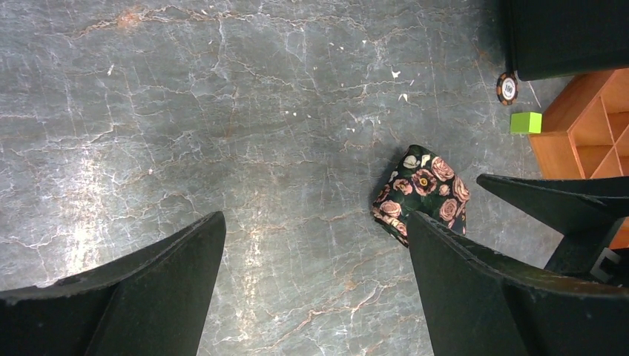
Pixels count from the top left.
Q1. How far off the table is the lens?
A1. Around 26.0 centimeters.

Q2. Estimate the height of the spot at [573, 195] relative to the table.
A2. Around 14.8 centimeters.

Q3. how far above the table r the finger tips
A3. Around 12.8 centimeters.

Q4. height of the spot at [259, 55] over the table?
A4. Around 0.0 centimeters.

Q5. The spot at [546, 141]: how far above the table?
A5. Around 2.2 centimeters.

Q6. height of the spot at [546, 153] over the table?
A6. Around 1.6 centimeters.

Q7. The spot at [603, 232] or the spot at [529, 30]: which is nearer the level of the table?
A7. The spot at [529, 30].

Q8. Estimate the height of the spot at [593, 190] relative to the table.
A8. Around 15.8 centimeters.

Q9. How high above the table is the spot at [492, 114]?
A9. Around 0.0 centimeters.

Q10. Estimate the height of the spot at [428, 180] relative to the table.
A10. Around 5.1 centimeters.

